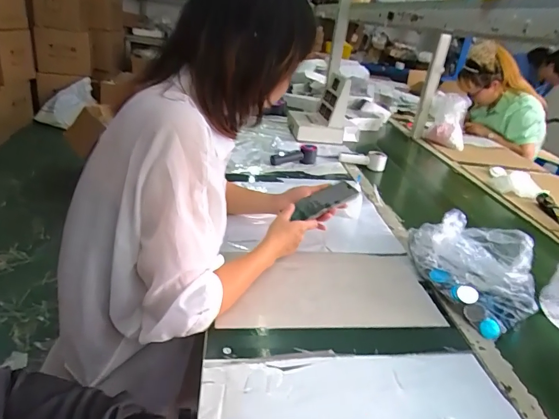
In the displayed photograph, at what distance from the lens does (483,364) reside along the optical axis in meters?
0.588

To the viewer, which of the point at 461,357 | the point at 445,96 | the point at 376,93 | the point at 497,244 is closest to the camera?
the point at 461,357

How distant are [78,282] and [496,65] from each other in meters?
2.023

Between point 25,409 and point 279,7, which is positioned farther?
point 279,7

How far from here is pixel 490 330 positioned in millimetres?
637

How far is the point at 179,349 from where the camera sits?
688 millimetres

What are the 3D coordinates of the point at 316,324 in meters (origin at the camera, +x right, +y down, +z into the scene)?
(0.058, 0.180, 0.630)

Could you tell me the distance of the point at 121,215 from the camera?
57.0cm

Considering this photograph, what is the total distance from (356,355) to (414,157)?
1353 mm

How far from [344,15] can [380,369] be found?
1.520 m

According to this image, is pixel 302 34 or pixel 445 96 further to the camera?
pixel 445 96

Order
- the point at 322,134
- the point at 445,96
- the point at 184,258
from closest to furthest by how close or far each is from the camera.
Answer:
1. the point at 184,258
2. the point at 322,134
3. the point at 445,96

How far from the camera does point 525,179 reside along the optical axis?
1297 millimetres

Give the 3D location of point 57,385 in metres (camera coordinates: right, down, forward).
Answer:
(-0.178, 0.141, 0.323)

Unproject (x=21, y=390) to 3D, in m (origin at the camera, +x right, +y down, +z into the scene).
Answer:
(-0.199, 0.140, 0.310)

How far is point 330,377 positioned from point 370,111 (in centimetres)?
165.9

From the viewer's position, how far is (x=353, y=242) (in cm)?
87.9

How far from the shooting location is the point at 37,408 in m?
0.300

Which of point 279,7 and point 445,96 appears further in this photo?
point 445,96

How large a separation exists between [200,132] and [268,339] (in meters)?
0.312

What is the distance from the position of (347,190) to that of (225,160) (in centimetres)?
27.9

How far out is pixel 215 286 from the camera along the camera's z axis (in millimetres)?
582

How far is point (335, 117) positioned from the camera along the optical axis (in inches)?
61.60
